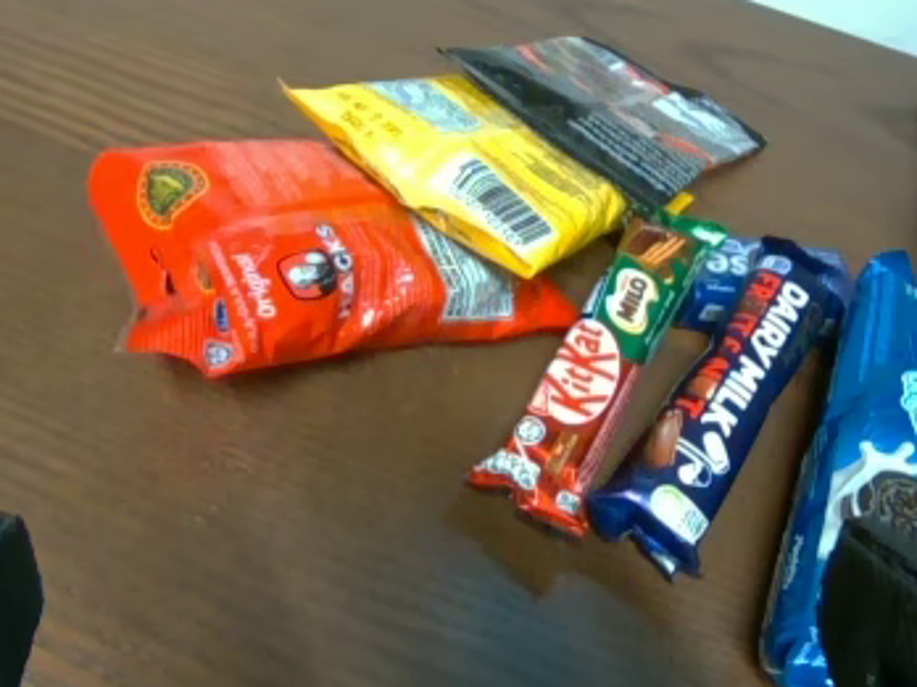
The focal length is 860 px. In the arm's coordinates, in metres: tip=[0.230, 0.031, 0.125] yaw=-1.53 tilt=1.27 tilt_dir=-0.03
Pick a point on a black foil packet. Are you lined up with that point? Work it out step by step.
Black foil packet: pixel (612, 98)
Going straight down, the gripper lands: below the image
Offset right in the image ≈ 0.117 m
Offset up in the image ≈ 0.300 m
Image right, in the arm's axes = (cos(yaw), sin(yaw)) = (cos(-1.53), sin(-1.53)) = (0.041, -0.999)
Image up, in the arm's axes = (-sin(yaw), cos(yaw)) = (0.999, 0.041)
Move = offset right · image right + offset up · image up = 0.117 · (0.041, -0.999) + 0.300 · (0.999, 0.041) = (0.304, -0.105) m
New position = tip + move = (0.230, 0.031) + (0.304, -0.105) = (0.534, -0.074) m
Length of the move = √(0.304² + (-0.105)²) = 0.322 m
Lined up (within 0.02 m)? 0.322 ≥ 0.02, so no
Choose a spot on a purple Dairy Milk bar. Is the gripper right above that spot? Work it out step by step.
Purple Dairy Milk bar: pixel (718, 404)
Going straight down, the gripper lands: below the image
Offset right in the image ≈ 0.122 m
Offset up in the image ≈ 0.120 m
Image right, in the arm's axes = (cos(yaw), sin(yaw)) = (cos(-1.53), sin(-1.53)) = (0.041, -0.999)
Image up, in the arm's axes = (-sin(yaw), cos(yaw)) = (0.999, 0.041)
Move = offset right · image right + offset up · image up = 0.122 · (0.041, -0.999) + 0.120 · (0.999, 0.041) = (0.125, -0.117) m
New position = tip + move = (0.230, 0.031) + (0.125, -0.117) = (0.355, -0.086) m
Length of the move = √(0.125² + (-0.117)²) = 0.171 m
Lined up (within 0.02 m)? 0.171 ≥ 0.02, so no
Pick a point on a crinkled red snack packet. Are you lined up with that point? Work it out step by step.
Crinkled red snack packet: pixel (285, 259)
Going straight down, the gripper lands: below the image
Offset right in the image ≈ -0.020 m
Offset up in the image ≈ 0.140 m
Image right, in the arm's axes = (cos(yaw), sin(yaw)) = (cos(-1.53), sin(-1.53)) = (0.041, -0.999)
Image up, in the arm's axes = (-sin(yaw), cos(yaw)) = (0.999, 0.041)
Move = offset right · image right + offset up · image up = -0.020 · (0.041, -0.999) + 0.140 · (0.999, 0.041) = (0.139, 0.026) m
New position = tip + move = (0.230, 0.031) + (0.139, 0.026) = (0.369, 0.057) m
Length of the move = √(0.139² + 0.026²) = 0.141 m
Lined up (within 0.02 m)? 0.141 ≥ 0.02, so no
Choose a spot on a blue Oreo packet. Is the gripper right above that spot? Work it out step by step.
Blue Oreo packet: pixel (868, 483)
Going straight down, the gripper lands: below the image
Offset right in the image ≈ 0.154 m
Offset up in the image ≈ 0.088 m
Image right, in the arm's axes = (cos(yaw), sin(yaw)) = (cos(-1.53), sin(-1.53)) = (0.041, -0.999)
Image up, in the arm's axes = (-sin(yaw), cos(yaw)) = (0.999, 0.041)
Move = offset right · image right + offset up · image up = 0.154 · (0.041, -0.999) + 0.088 · (0.999, 0.041) = (0.094, -0.150) m
New position = tip + move = (0.230, 0.031) + (0.094, -0.150) = (0.324, -0.119) m
Length of the move = √(0.094² + (-0.150)²) = 0.177 m
Lined up (within 0.02 m)? 0.177 ≥ 0.02, so no
